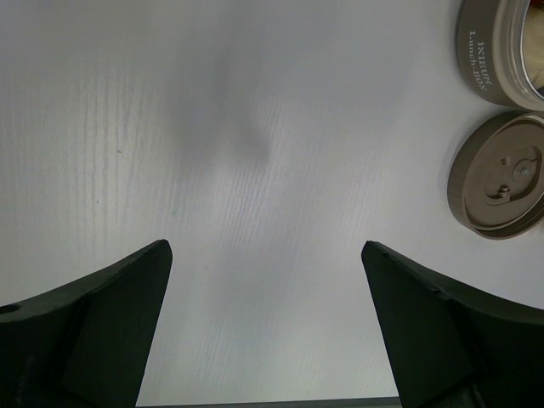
pixel (x=345, y=169) camera range: 10.4 inches.
camera depth of pixel (x=224, y=250): 10.4 inches.
camera proximity pixel (x=93, y=126) vs pixel (x=498, y=138): Pixel (x=93, y=126).
more distant: pixel (x=21, y=36) or pixel (x=265, y=195): Pixel (x=265, y=195).
camera depth of pixel (x=504, y=68): 8.6 inches.
